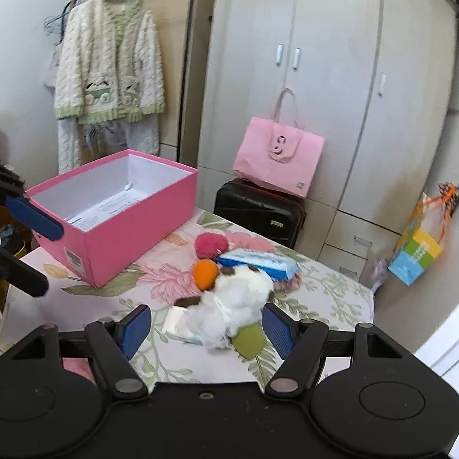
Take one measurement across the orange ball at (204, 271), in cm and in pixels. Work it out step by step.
Physical size ≈ 4.8 cm
Endpoints: (197, 287), (211, 260)
Apparent size = √((211 − 197)² + (287 − 260)²) = 30 px
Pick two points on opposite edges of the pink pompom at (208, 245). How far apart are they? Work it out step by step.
Physical size ≈ 6.2 cm
Endpoints: (194, 245), (229, 245)
Apparent size = 229 − 194 = 35 px
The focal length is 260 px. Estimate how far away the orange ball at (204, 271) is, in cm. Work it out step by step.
Distance from the camera = focal length × physical size ÷ apparent size = 260 × 4.8 ÷ 30 = 41.6 cm
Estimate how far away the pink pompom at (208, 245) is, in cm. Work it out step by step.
Distance from the camera = focal length × physical size ÷ apparent size = 260 × 6.2 ÷ 35 = 46.1 cm
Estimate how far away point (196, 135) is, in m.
1.409
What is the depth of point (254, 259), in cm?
40.9
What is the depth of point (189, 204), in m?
0.544
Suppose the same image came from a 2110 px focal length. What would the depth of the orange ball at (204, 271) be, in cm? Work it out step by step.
Distance from the camera = focal length × physical size ÷ apparent size = 2110 × 4.8 ÷ 30 = 337.6 cm
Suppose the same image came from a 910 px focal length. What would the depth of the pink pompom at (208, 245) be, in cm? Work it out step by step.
Distance from the camera = focal length × physical size ÷ apparent size = 910 × 6.2 ÷ 35 = 161.2 cm
